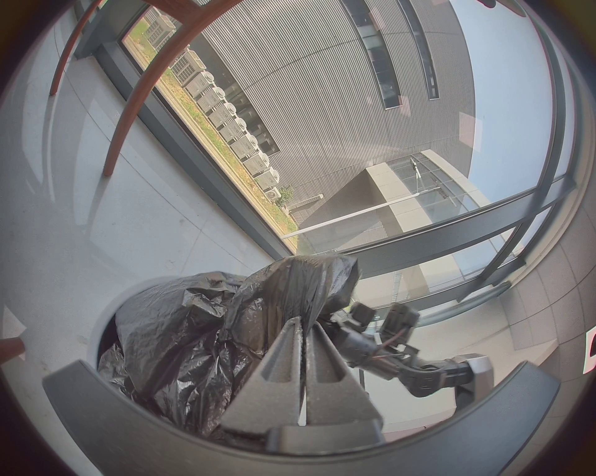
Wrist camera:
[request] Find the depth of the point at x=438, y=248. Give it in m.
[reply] 0.685 metres
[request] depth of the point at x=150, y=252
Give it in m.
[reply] 0.301 metres
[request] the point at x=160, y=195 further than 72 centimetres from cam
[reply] no
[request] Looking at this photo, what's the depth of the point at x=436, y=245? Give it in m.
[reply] 0.698 metres
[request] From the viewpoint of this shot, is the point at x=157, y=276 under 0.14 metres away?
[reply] no
